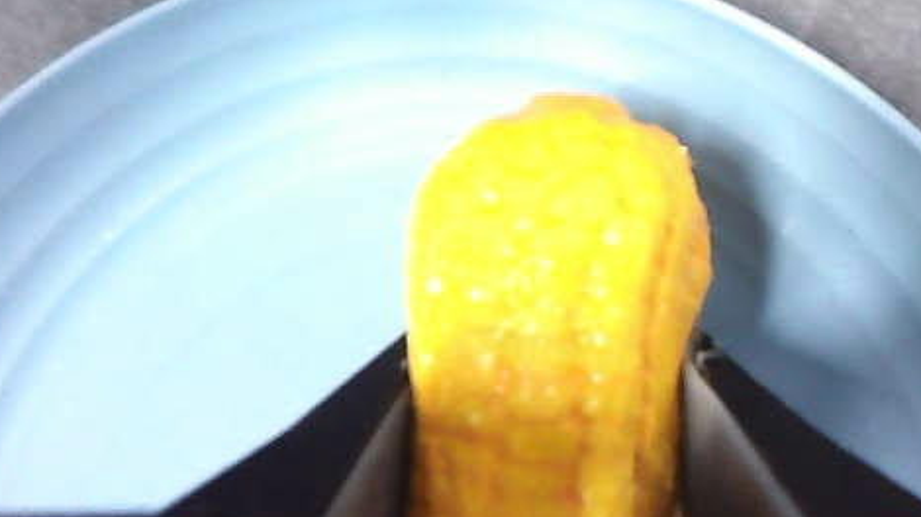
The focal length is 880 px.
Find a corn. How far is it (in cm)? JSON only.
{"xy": [559, 239], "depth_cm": 10.4}
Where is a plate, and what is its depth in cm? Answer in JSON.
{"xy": [157, 241], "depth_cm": 15.2}
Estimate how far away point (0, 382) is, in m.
0.148
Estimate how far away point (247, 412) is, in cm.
14.3
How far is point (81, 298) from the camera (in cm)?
15.0
